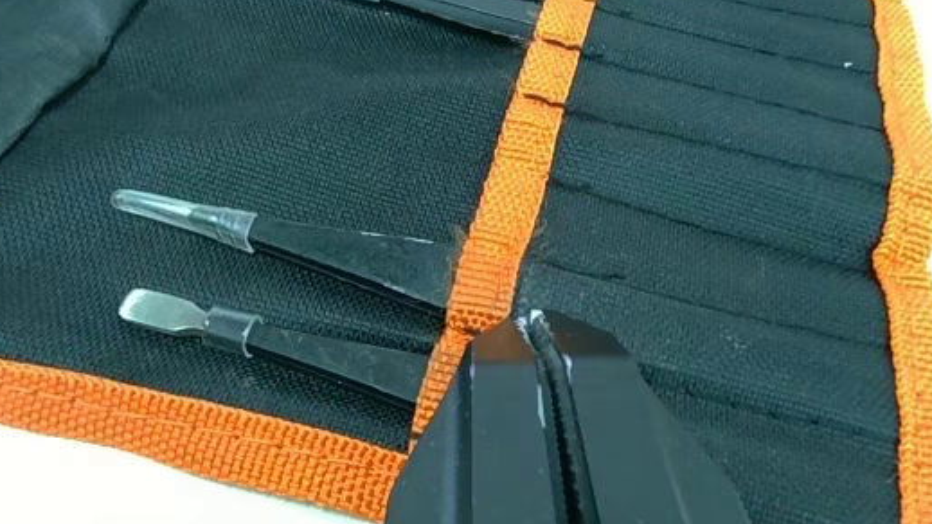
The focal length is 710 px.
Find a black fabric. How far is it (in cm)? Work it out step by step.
Location: (716, 207)
Edges: (538, 229), (882, 218)
Size in pixels = sqrt((882 - 538)**2 + (229 - 218)**2) = 344 px
Real size ~ 5.8 cm
Distance = focal length * real size / size in pixels = 710 * 5.8 / 344 = 12.0 cm
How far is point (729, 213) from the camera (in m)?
0.12
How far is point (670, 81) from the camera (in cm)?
13.3
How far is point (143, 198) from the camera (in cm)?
11.3
